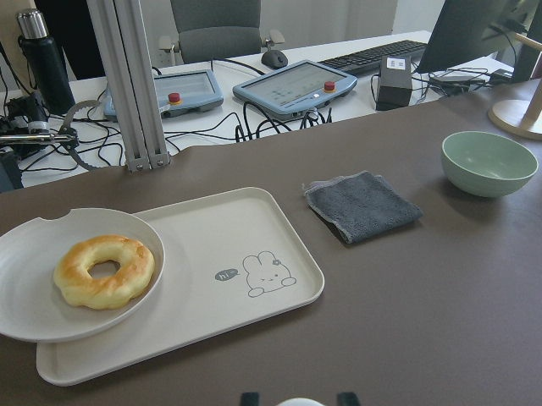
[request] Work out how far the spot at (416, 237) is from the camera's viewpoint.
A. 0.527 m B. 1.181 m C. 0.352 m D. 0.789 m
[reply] A.
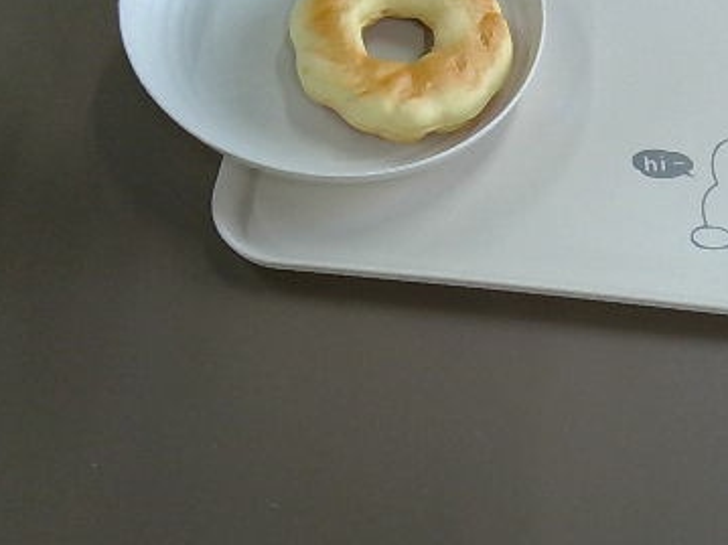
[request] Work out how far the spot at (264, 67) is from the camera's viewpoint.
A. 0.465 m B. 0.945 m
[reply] A.
